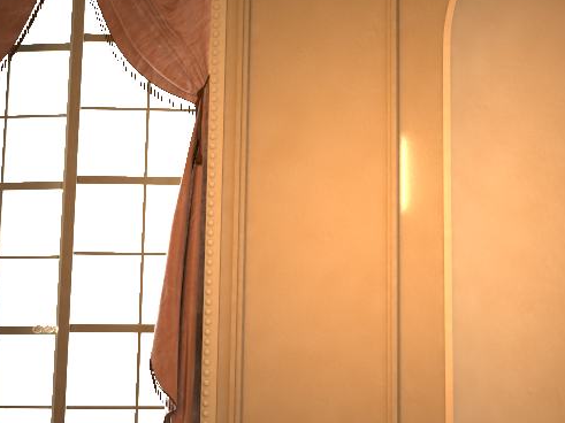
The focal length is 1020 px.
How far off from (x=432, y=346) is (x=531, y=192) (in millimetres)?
691

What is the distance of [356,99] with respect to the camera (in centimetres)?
385

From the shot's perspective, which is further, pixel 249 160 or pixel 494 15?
pixel 249 160

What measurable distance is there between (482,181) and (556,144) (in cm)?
33

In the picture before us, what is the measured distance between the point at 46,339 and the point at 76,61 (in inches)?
46.6

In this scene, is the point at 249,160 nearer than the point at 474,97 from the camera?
No

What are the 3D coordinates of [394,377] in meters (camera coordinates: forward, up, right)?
(3.55, -0.58, 0.39)

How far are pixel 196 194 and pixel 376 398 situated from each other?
110 centimetres

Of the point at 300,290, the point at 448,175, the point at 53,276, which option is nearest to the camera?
the point at 448,175

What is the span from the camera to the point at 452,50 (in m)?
3.64

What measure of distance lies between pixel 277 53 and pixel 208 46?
331mm

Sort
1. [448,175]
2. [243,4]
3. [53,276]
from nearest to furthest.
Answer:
[448,175]
[243,4]
[53,276]

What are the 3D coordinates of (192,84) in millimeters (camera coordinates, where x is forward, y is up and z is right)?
(4203, 515, -359)

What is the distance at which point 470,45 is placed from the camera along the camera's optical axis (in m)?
3.70

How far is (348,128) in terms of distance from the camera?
385 centimetres

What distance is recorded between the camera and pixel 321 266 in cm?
381

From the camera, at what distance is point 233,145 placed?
4.08 m

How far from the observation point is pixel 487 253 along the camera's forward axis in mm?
3601

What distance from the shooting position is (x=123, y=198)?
4.36 meters

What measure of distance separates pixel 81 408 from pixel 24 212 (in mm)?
901

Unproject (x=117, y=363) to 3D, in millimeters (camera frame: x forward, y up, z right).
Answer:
(4239, -623, -667)

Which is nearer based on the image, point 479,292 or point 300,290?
point 479,292

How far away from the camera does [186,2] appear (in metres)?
4.26
